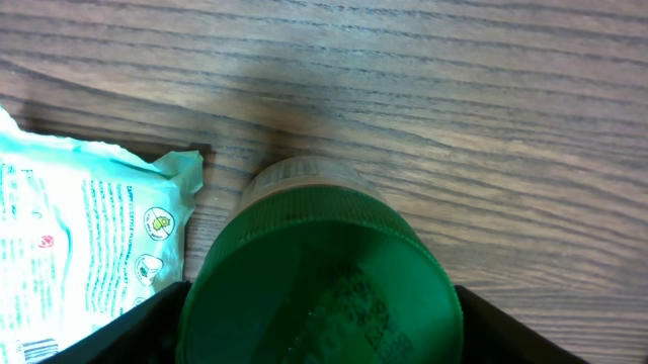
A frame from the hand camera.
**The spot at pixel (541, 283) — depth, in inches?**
Close to 6.7 inches.

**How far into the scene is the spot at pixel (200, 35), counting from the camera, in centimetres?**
Around 13.3 centimetres.

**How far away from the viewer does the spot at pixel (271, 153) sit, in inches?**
Close to 5.8 inches.

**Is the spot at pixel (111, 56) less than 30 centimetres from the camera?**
yes

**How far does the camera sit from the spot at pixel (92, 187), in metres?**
Maybe 0.116 metres.

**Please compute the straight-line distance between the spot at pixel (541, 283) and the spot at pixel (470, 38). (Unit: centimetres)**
Close to 13.0 centimetres.

